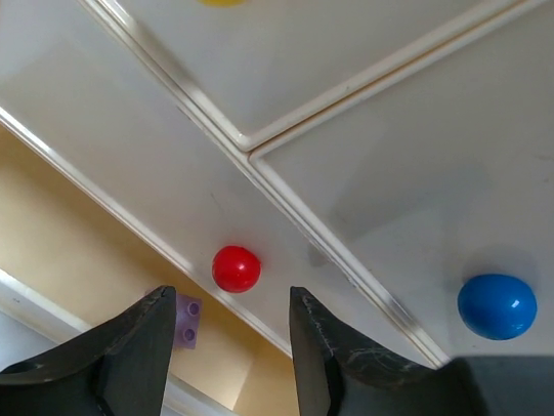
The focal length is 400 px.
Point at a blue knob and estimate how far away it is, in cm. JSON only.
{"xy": [498, 305], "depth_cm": 10.9}
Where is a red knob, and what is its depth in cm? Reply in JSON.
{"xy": [235, 268], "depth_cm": 15.3}
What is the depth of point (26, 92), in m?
0.139
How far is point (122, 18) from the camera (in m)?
0.099
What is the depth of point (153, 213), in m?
0.164
